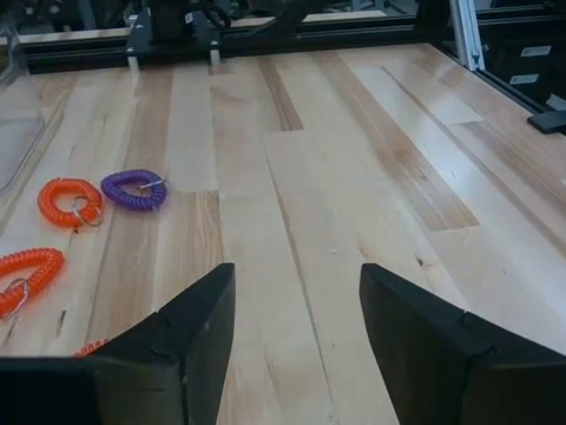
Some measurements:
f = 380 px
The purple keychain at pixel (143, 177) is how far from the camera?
Its depth is about 30.7cm.
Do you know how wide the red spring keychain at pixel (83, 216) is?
About 4.7cm, judging by the image.
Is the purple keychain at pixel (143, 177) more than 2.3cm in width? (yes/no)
Yes.
